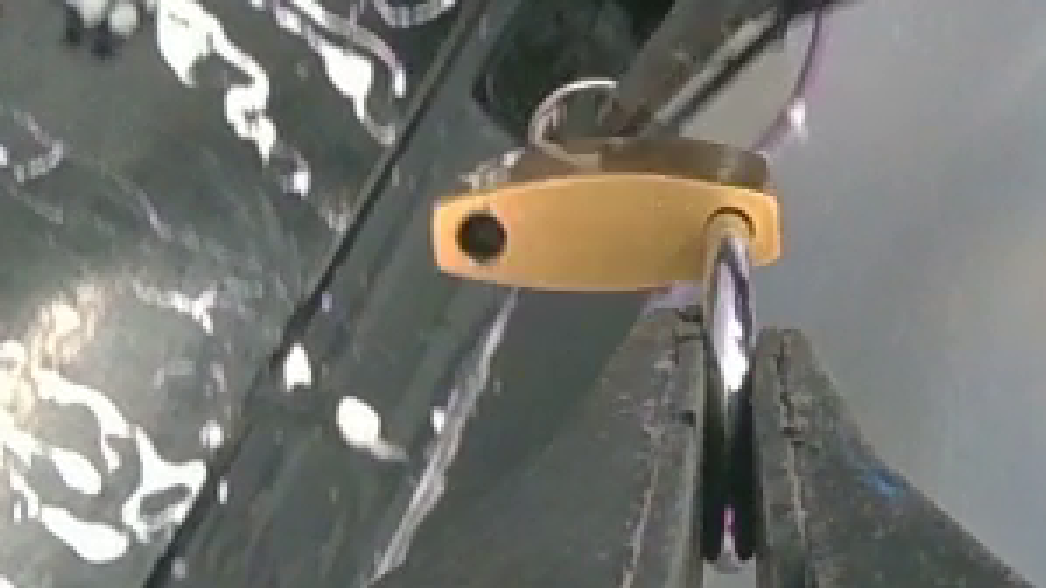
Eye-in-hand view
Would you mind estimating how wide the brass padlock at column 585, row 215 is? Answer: 1.6cm.
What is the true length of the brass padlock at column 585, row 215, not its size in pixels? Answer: 3.7cm.
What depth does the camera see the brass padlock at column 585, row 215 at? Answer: 16.0cm.
